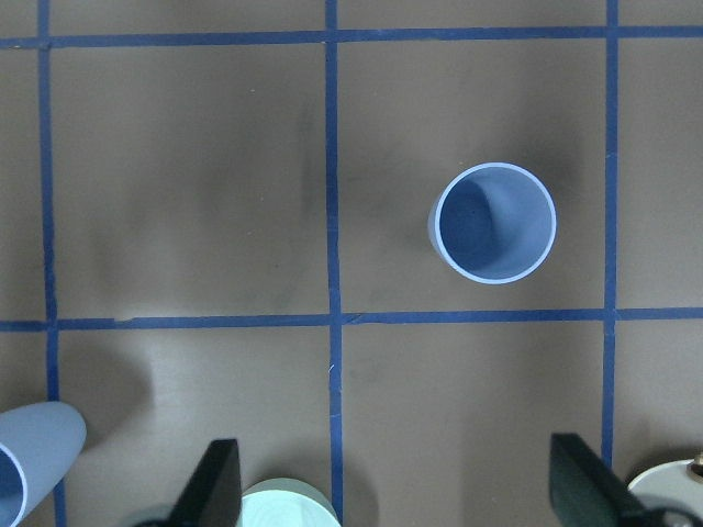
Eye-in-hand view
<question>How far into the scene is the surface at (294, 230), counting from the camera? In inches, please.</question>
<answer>17.1</answer>
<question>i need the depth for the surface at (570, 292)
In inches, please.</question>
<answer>17.3</answer>
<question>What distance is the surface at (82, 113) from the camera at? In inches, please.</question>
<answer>16.9</answer>
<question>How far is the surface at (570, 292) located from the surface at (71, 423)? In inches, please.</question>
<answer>17.0</answer>
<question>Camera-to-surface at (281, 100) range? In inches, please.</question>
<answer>16.9</answer>
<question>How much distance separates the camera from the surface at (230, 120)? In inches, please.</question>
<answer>16.9</answer>
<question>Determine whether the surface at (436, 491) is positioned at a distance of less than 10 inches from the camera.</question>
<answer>no</answer>
